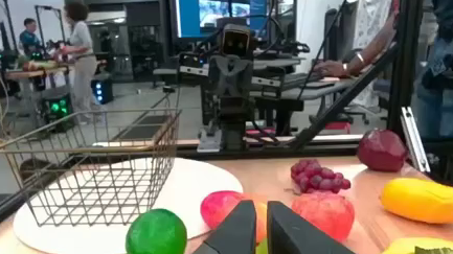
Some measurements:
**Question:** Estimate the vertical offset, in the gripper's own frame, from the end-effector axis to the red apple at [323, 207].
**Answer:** Down: 13.3 cm.

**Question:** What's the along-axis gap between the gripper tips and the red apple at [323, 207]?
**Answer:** About 26.5 cm.

